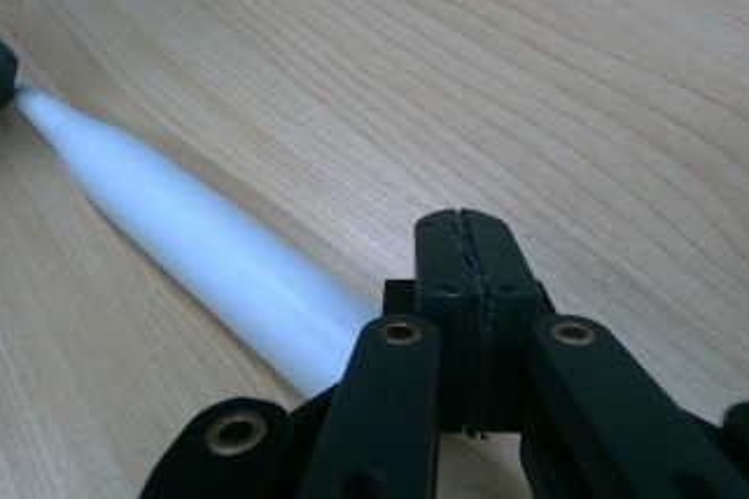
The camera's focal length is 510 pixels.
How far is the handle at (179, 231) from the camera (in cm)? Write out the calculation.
Actual size ~ 2.5 cm
Edges: (157, 262), (211, 189)
Size in the image = sqrt((211 - 157)**2 + (262 - 189)**2) = 91 px
Distance from the camera = focal length * actual size / size in the image = 510 * 2.5 / 91 = 14.0 cm
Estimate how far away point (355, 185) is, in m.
0.157
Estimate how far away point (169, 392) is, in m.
0.132
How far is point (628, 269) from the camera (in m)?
0.131
